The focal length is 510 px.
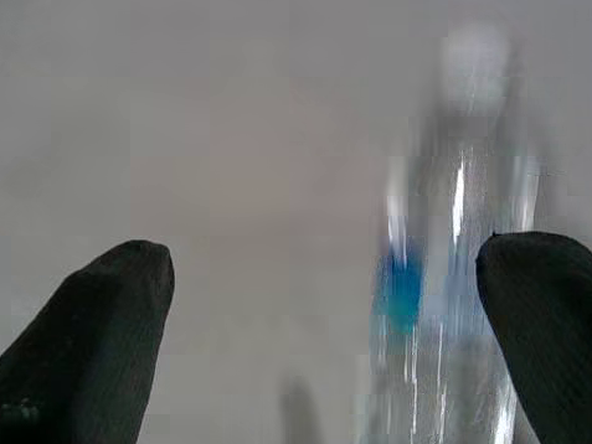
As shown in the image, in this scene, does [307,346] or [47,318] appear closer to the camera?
[47,318]

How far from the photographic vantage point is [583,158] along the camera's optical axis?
0.182 metres

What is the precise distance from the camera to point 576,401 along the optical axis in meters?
0.070

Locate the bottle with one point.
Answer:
(452,326)

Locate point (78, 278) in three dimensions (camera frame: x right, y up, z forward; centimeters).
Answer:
(-3.4, -0.9, 7.8)

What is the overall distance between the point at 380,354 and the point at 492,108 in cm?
11.0

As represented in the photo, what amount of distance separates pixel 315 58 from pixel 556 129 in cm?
11.8

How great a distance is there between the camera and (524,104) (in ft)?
0.647

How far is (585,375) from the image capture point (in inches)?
2.68

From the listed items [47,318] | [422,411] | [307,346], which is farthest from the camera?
[307,346]

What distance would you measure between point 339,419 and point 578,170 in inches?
5.32

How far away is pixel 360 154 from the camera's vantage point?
229mm

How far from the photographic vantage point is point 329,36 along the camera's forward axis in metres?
0.249

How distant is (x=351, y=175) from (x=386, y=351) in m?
0.078

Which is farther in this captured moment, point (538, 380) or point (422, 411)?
point (422, 411)

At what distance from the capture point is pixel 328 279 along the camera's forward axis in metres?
0.224

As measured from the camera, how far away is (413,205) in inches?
8.32

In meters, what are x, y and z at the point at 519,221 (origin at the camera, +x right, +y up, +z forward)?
(0.083, 0.000, 0.187)
